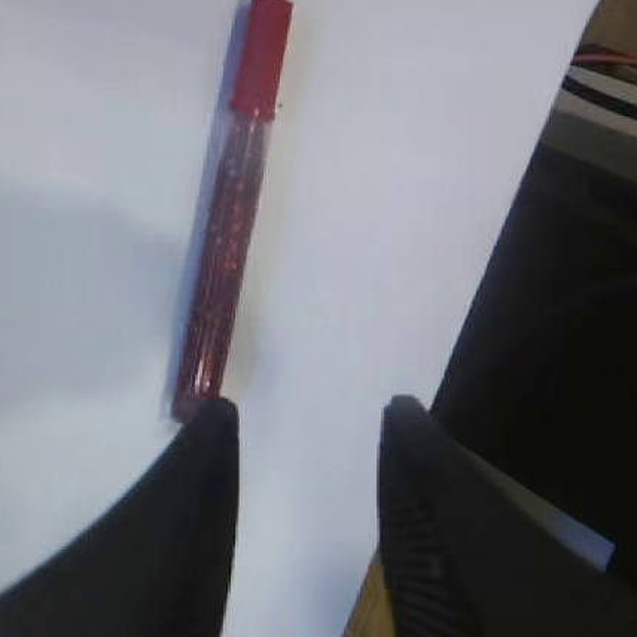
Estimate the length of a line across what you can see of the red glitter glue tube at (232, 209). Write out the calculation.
Actual size ≈ 1.3 cm
Opposite edges: (210, 205), (254, 214)
Size in pixels = √((254 - 210)² + (214 - 205)²) = 45 px
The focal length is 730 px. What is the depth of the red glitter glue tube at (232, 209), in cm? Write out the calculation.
Depth = focal length × actual size / size in pixels = 730 × 1.3 / 45 = 21.1 cm
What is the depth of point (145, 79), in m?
0.203
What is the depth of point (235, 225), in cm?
20.8
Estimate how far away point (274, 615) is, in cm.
25.6
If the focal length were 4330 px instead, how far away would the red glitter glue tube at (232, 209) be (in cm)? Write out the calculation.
Depth = focal length × actual size / size in pixels = 4330 × 1.3 / 45 = 125.1 cm
